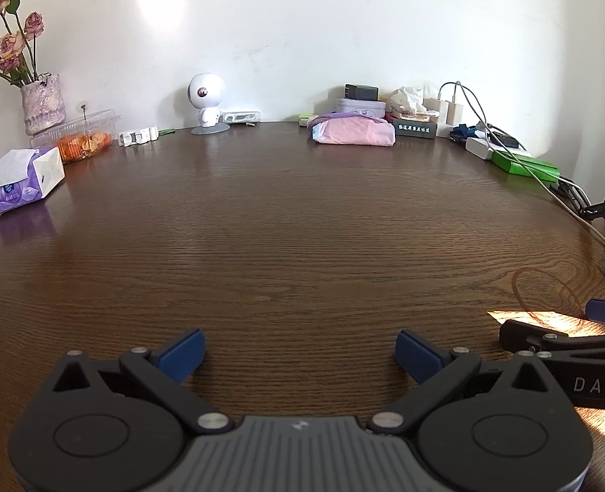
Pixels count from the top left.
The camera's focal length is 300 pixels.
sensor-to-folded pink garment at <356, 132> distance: 469mm
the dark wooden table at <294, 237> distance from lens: 241mm
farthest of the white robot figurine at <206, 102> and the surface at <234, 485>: the white robot figurine at <206, 102>
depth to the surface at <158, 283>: 194mm
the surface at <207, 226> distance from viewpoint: 257mm
